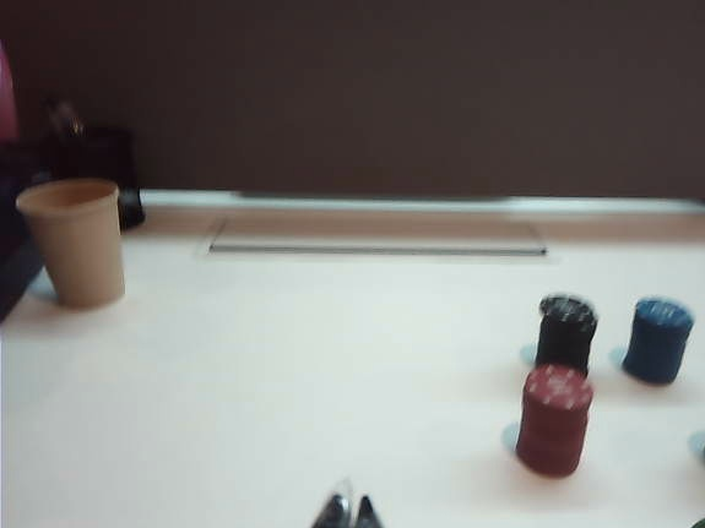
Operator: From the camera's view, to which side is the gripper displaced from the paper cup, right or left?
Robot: right
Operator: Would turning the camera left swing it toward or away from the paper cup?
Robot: toward
